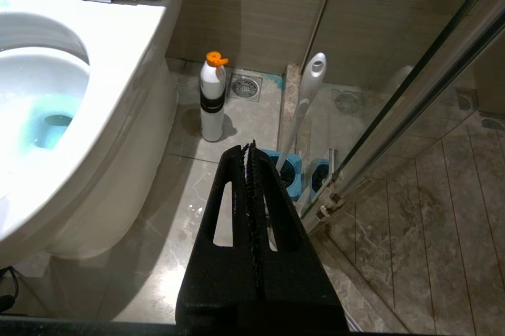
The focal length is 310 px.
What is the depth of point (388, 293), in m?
0.672
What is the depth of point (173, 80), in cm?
96.9
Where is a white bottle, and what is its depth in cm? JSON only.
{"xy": [213, 70], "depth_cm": 65.9}
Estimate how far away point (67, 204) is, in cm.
37.9
